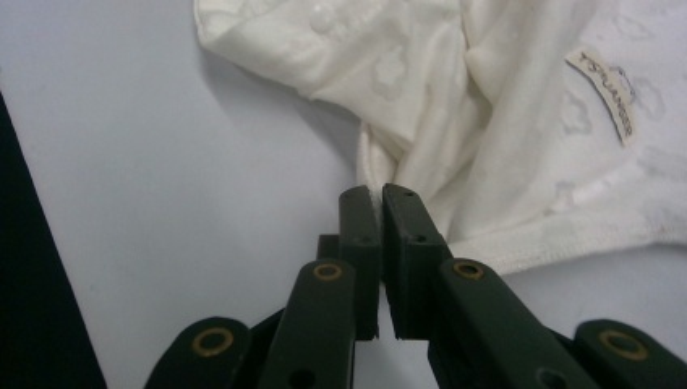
[INFO] nearer to lens (the surface at (352, 284) / the small sewn label @ (605, 93)): The surface at (352, 284).
[INFO] estimated depth of the surface at (462, 312): 0.060 m.
[INFO] the surface at (516, 88) or the surface at (485, 297) farther away: The surface at (516, 88).
[INFO] the small sewn label @ (605, 93) to the surface at (352, 284) dist: 0.129 m.
[INFO] depth at the surface at (627, 302): 0.118 m.
[INFO] 3D distance between the surface at (561, 86) and the surface at (485, 297): 0.102 m.
